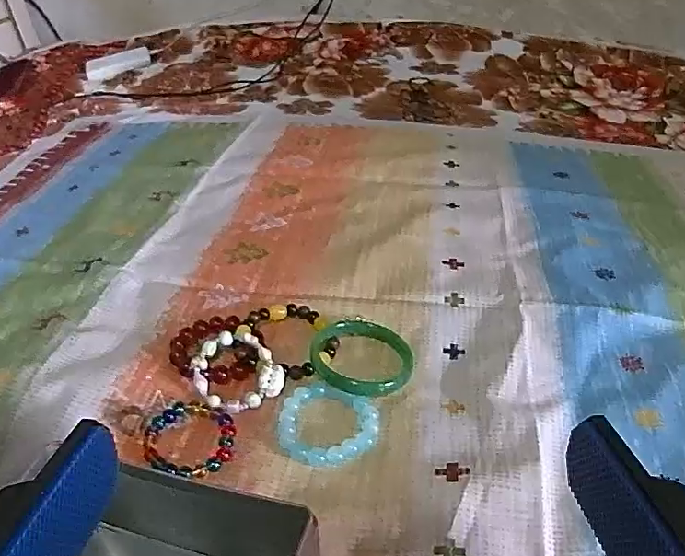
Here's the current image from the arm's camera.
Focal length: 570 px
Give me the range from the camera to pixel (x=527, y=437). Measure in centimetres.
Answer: 33.5 centimetres
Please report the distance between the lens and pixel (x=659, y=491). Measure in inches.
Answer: 3.2 inches
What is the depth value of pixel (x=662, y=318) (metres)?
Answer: 0.430 metres
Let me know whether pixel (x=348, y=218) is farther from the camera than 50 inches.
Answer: No
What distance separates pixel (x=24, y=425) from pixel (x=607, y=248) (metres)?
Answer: 0.536 metres
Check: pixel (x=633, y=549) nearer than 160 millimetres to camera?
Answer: Yes
